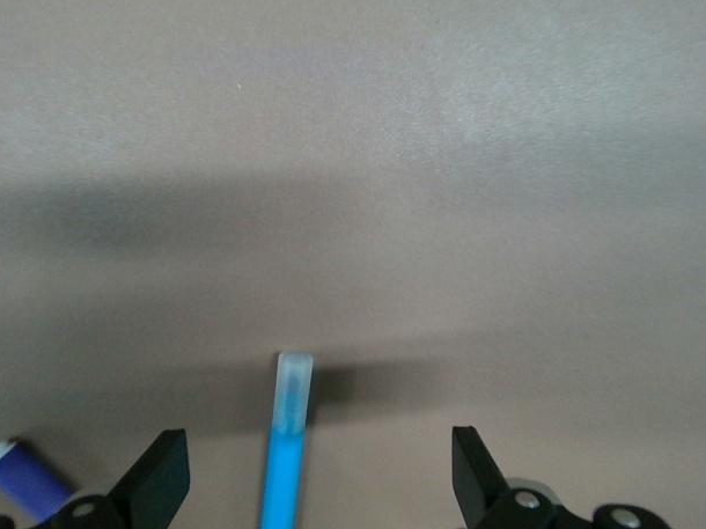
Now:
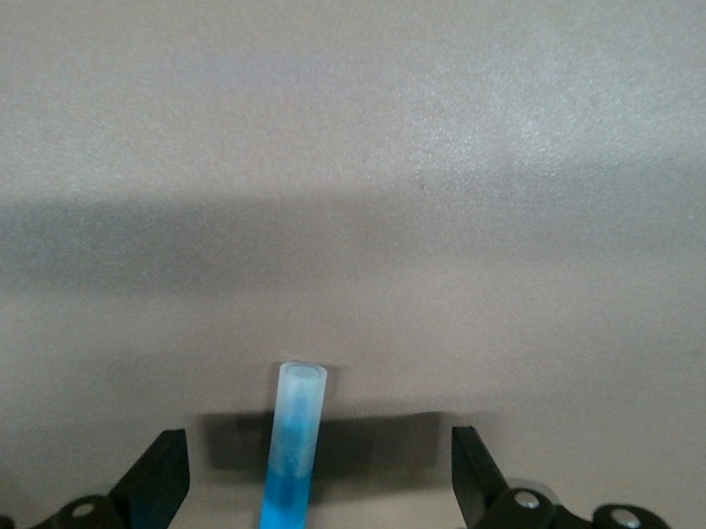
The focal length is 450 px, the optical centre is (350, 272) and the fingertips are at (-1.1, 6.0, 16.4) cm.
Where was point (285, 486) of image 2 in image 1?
[284, 441]
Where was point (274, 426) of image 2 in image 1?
[276, 397]
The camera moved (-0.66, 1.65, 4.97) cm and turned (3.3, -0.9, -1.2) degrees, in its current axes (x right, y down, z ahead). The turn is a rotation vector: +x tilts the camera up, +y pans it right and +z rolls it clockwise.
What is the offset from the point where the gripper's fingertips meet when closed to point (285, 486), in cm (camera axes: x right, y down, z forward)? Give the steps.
Match in image 1: (284, 441)
Lens distortion: small
With the camera's turn undone = (284, 441) rotated by (-3.3, 0.9, 1.2) degrees = (286, 469)
Disparity in y = 469 − 486 = -17 px
Pixels from centre = 469 − 272 = 197 px
Depth = (focal length × move down − pixels from centre × move ahead) / disparity = (450 × 1.65 − 197 × 4.97) / (-17) = (742.5 − 979.09) / (-17) = -236.59 / (-17) = 13.9 cm
Right of the camera = (x − centre x) × depth / focal length = (285 − 350) × 13.9 / 450 = -2.0 cm
Down from the camera = (y − centre y) × depth / focal length = (486 − 272) × 13.9 / 450 = 6.6 cm
Offset = (right, down, depth) − fingertips = (-2.0, 6.6, 13.9) − (-1.1, 6.0, 16.4) = (-0.9, 0.6, -2.5) cm
Between the fingers? maybe
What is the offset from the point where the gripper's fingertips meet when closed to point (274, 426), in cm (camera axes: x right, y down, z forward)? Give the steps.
Match in image 1: (276, 397)
Lens distortion: small
With the camera's turn undone = (276, 397) rotated by (-3.3, 0.9, 1.2) degrees = (279, 424)
Disparity in x = 279 − 274 = 5 px, too small to triangulate
Depth by eye ≈ 14.6 cm
Right of the camera = (x − centre x) × depth / focal length = (274 − 350) × 14.6 / 450 = -2.5 cm
Down from the camera = (y − centre y) × depth / focal length = (426 − 272) × 14.6 / 450 = 5.0 cm
Offset = (right, down, depth) − fingertips = (-2.5, 5.0, 14.6) − (-1.1, 6.0, 16.4) = (-1.4, -1.0, -1.8) cm
Between the fingers? maybe
